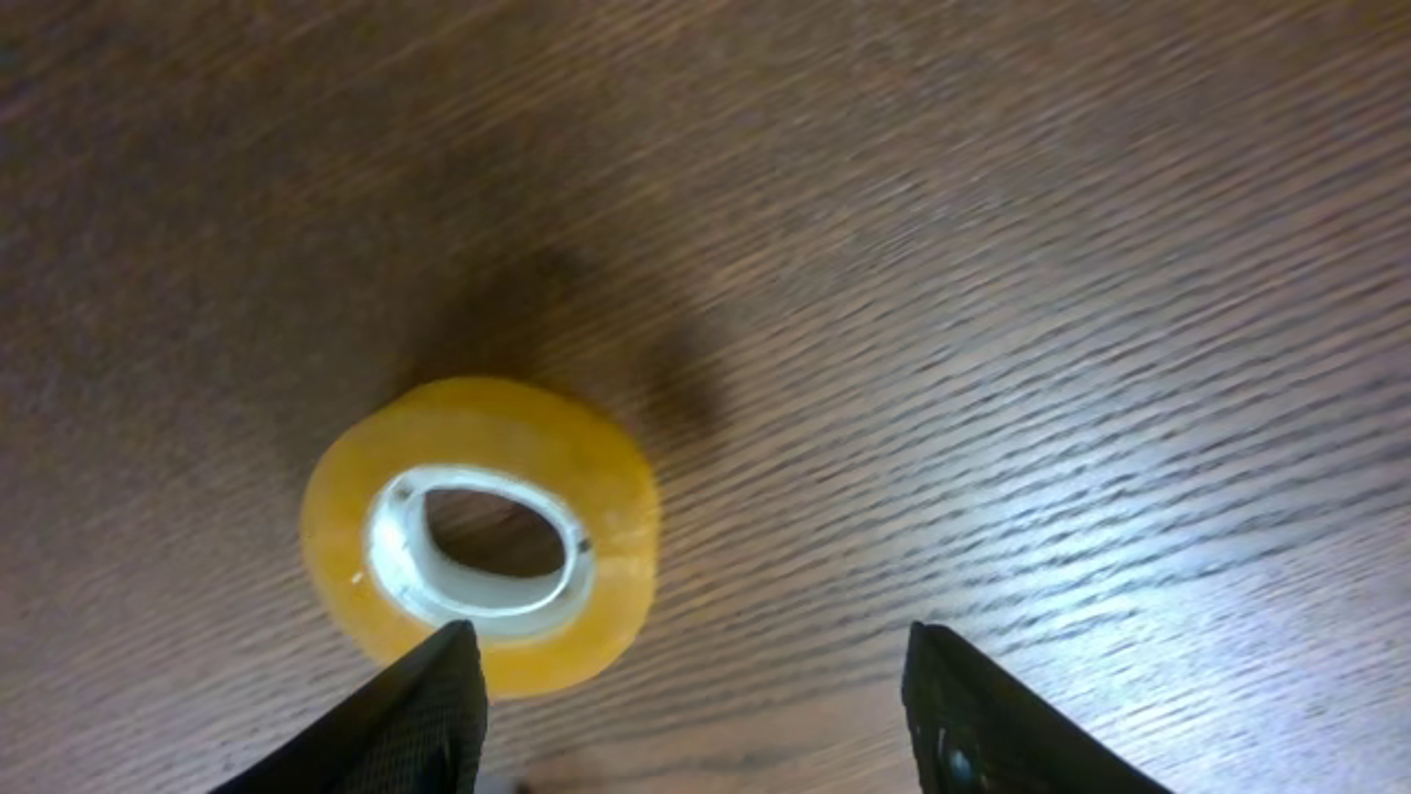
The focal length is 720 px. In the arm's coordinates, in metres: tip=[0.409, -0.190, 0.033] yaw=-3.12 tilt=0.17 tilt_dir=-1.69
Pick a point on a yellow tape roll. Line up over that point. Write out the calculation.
Yellow tape roll: at (481, 433)
Going straight down, the gripper lands at: (694, 521)
Error right in the picture ≈ -0.032 m
Error up in the picture ≈ 0.024 m
Picture right, in the arm's axes = (cos(yaw), sin(yaw)) = (cos(-3.12), sin(-3.12)) = (-1.000, -0.022)
Picture up, in the arm's axes = (-sin(yaw), cos(yaw)) = (0.022, -1.000)
Move = error right × picture right + error up × picture up = -0.032 × (-1.000, -0.022) + 0.024 × (0.022, -1.000) = (0.033, -0.023) m
Target = tip + move = (0.409, -0.190) + (0.033, -0.023) = (0.442, -0.213) m
Distance to move = √(0.033² + (-0.023)²) = 0.040 m
Lined up before the move (within 0.02 m)? 0.040 ≥ 0.02, so no
